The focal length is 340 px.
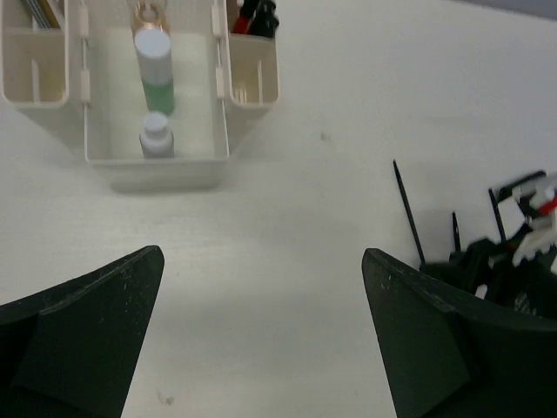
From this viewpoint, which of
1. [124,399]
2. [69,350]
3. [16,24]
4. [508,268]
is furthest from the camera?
[508,268]

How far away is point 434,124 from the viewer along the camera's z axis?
19.64 inches

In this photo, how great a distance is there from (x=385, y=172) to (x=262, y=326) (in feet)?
0.85

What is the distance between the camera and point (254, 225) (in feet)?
1.33

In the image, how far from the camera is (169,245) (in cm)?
37.8

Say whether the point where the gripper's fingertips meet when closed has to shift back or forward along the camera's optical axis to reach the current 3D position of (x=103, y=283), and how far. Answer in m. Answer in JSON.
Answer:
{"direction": "back", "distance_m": 0.050}

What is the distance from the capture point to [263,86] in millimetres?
310

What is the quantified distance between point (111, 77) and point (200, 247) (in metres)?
0.22

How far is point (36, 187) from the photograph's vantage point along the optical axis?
0.35m

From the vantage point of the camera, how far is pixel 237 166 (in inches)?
16.25

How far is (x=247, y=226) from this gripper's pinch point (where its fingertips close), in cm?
25.5

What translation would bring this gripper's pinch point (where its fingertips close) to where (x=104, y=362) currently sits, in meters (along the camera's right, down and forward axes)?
(-0.046, 0.027, -0.049)

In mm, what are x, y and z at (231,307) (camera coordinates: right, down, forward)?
(-49, 105, 383)

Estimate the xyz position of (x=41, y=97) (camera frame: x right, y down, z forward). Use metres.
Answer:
(-0.194, -0.096, 0.279)

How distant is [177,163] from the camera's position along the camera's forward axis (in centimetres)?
30.1

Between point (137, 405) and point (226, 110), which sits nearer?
point (226, 110)

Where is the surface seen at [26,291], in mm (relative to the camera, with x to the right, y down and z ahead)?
(-249, 77, 336)

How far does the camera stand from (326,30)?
1.575 ft

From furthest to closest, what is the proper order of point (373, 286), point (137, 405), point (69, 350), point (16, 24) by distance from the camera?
point (137, 405) > point (16, 24) > point (373, 286) > point (69, 350)

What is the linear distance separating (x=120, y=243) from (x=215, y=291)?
4.53 inches

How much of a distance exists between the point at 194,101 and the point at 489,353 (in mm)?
408

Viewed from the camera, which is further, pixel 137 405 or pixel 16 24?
pixel 137 405

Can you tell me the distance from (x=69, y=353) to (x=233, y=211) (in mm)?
321

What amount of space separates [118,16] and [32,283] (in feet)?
0.97

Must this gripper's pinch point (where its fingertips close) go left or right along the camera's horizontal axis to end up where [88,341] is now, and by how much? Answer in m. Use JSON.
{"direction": "left", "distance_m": 0.046}

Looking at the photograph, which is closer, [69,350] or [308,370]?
[69,350]

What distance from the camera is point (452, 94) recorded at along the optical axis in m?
0.52
